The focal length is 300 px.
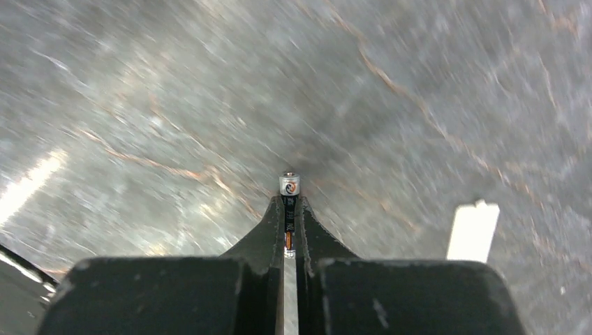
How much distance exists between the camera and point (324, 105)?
5.48 inches

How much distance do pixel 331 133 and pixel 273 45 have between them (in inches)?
1.88

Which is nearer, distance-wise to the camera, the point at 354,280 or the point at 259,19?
the point at 354,280

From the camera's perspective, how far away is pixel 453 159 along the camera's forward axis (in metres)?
0.15

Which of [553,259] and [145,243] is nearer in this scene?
[145,243]

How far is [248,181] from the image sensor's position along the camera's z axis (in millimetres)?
151

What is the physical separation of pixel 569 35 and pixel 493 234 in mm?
104

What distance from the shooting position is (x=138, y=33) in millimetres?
124

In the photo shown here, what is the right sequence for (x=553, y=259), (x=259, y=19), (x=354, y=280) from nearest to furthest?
1. (x=354, y=280)
2. (x=259, y=19)
3. (x=553, y=259)

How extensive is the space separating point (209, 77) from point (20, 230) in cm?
12.7

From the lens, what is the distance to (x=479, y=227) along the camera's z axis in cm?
16.8

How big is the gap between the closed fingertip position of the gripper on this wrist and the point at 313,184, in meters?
0.01

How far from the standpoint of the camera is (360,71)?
135mm

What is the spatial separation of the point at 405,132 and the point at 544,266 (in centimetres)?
13.0

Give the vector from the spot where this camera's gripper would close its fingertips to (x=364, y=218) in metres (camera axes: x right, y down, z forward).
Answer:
(0.039, 0.010, 0.013)

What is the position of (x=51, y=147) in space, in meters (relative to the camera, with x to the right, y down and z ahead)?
(-0.113, -0.010, 0.139)

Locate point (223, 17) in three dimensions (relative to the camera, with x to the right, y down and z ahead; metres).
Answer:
(-0.029, -0.062, 0.124)

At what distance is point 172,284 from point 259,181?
0.12m

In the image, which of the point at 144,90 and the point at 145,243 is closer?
the point at 144,90

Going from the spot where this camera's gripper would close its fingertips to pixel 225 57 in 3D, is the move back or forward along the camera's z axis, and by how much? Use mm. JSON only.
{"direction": "back", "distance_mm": 20}

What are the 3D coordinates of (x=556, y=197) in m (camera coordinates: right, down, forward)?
(0.144, 0.016, 0.165)

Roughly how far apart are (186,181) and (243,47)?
0.07 meters

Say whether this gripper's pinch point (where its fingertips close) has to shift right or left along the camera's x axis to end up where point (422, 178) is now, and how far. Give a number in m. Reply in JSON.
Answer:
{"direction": "right", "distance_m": 0.067}

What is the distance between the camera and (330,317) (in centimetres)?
3.2

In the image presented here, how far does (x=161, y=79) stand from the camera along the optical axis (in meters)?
0.13

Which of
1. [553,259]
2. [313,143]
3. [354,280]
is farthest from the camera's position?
[553,259]

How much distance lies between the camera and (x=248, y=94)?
135mm
